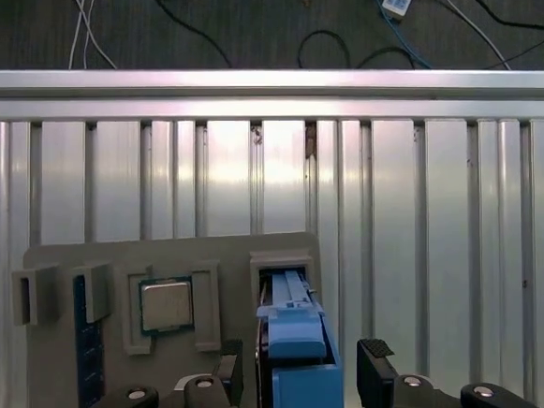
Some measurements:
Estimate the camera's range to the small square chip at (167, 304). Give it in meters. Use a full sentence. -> The camera sees the small square chip at (167, 304) at a depth of 0.248 meters.
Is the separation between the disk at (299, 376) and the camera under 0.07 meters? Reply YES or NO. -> NO
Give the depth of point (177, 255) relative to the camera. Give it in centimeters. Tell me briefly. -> Point (177, 255) has a depth from the camera of 25.8 centimeters.
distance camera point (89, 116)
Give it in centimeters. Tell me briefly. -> From the lens, point (89, 116) is about 27.1 centimeters away.
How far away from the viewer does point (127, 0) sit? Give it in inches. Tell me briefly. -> The range from the camera to point (127, 0) is 44.5 inches.
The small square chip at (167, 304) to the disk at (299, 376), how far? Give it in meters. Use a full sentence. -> As the crow flies, the small square chip at (167, 304) to the disk at (299, 376) is 0.162 meters.
